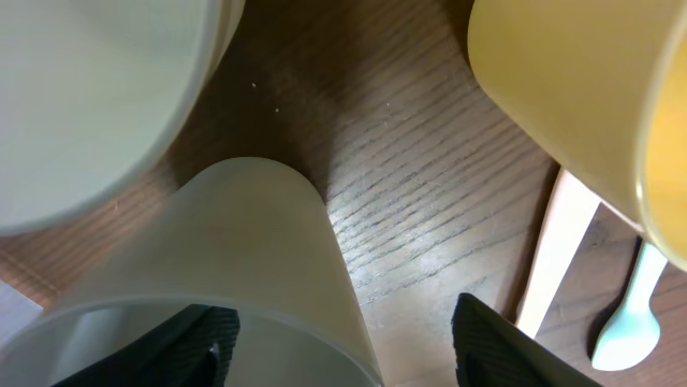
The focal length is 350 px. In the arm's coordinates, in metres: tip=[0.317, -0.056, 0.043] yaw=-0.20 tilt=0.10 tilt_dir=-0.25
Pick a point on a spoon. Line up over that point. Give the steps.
Spoon: pixel (630, 332)
Going straight down, the gripper lands at: (327, 220)
Offset right in the picture ≈ 0.158 m
Offset up in the picture ≈ -0.071 m
Picture right, in the arm's axes = (cos(yaw), sin(yaw)) = (cos(-0.20), sin(-0.20)) = (0.980, -0.199)
Picture up, in the arm's axes = (-sin(yaw), cos(yaw)) = (0.199, 0.980)
Move = offset right · picture right + offset up · picture up = 0.158 · (0.980, -0.199) + (-0.071) · (0.199, 0.980) = (0.141, -0.101) m
Target = tip + move = (0.317, -0.056) + (0.141, -0.101) = (0.458, -0.157) m
Length of the move = √(0.141² + (-0.101)²) = 0.173 m
Lined up before moving (within 0.02 m)? 0.173 ≥ 0.02, so no
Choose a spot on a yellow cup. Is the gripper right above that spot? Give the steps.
Yellow cup: pixel (578, 62)
Going straight down, the gripper lands at: (327, 220)
Offset right in the picture ≈ 0.037 m
Offset up in the picture ≈ 0.067 m
Picture right, in the arm's axes = (cos(yaw), sin(yaw)) = (cos(-0.20), sin(-0.20)) = (0.980, -0.199)
Picture up, in the arm's axes = (-sin(yaw), cos(yaw)) = (0.199, 0.980)
Move = offset right · picture right + offset up · picture up = 0.037 · (0.980, -0.199) + 0.067 · (0.199, 0.980) = (0.050, 0.058) m
Target = tip + move = (0.317, -0.056) + (0.050, 0.058) = (0.367, 0.002) m
Length of the move = √(0.050² + 0.058²) = 0.077 m
Lined up (within 0.02 m)? 0.077 ≥ 0.02, so no
